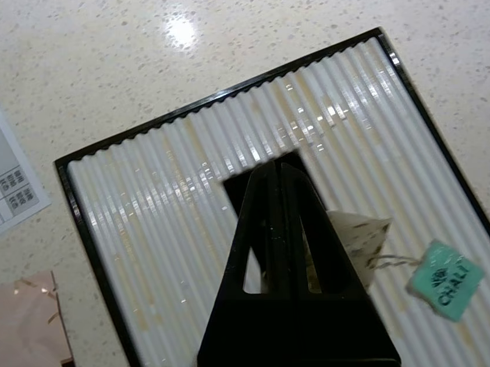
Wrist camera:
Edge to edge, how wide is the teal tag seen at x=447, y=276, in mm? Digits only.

19

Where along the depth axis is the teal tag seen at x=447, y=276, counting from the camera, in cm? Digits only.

12.5

